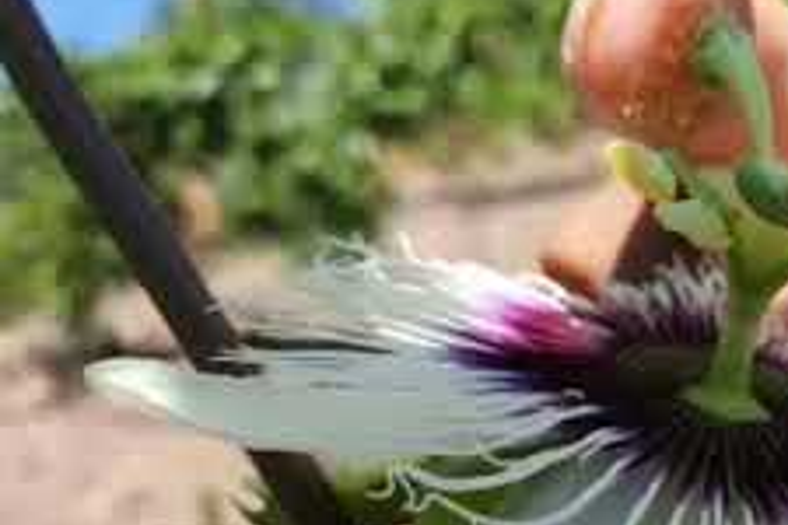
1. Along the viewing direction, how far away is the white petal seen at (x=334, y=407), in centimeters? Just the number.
18.7
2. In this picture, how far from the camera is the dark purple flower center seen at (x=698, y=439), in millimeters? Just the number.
205
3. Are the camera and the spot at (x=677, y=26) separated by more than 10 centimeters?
Yes
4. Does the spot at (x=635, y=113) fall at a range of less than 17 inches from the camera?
Yes
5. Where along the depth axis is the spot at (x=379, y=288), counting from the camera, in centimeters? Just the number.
20.6
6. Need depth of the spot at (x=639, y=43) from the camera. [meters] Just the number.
0.209
